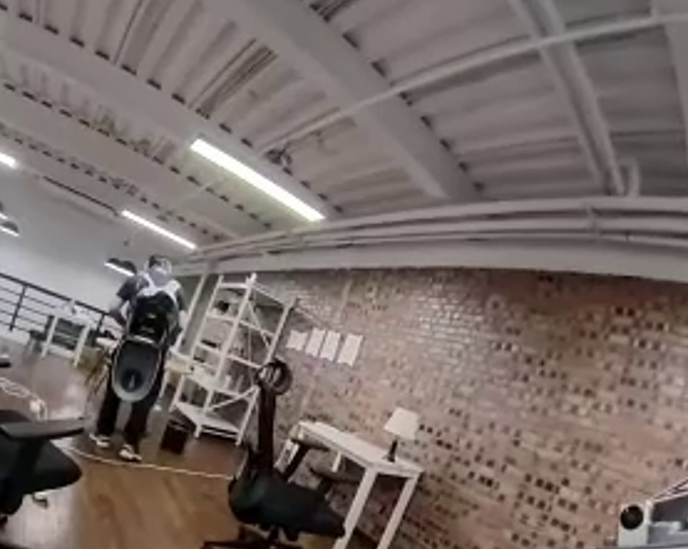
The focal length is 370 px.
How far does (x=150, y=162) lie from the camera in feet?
14.690

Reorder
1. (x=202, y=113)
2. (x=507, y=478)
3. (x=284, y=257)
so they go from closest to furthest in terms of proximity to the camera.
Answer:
(x=507, y=478), (x=202, y=113), (x=284, y=257)

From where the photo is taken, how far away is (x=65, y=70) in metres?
2.545

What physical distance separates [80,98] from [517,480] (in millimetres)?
5143

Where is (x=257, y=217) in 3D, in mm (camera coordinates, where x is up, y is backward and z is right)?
(835, -5303, -1204)

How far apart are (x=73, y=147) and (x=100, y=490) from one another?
4058 mm

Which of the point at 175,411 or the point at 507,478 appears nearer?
the point at 507,478

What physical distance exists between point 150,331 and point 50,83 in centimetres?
298.5

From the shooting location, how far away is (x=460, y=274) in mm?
3074

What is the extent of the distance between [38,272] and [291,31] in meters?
4.835

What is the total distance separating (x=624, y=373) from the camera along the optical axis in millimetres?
1899

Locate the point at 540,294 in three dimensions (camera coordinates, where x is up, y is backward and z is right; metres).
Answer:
(-0.092, -2.530, 1.364)

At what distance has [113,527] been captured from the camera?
1318mm

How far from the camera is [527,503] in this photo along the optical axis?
185.4 centimetres

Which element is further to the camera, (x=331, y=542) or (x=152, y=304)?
(x=152, y=304)

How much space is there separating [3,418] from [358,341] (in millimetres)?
2886

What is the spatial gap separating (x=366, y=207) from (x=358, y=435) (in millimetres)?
2359

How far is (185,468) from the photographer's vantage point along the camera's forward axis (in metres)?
2.545

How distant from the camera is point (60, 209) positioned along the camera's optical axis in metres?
4.571

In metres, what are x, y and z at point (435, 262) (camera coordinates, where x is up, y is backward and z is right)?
(0.119, -3.303, 0.792)

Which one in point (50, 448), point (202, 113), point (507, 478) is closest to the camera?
point (50, 448)

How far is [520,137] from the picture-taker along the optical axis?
2412mm

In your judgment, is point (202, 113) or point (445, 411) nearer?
point (445, 411)
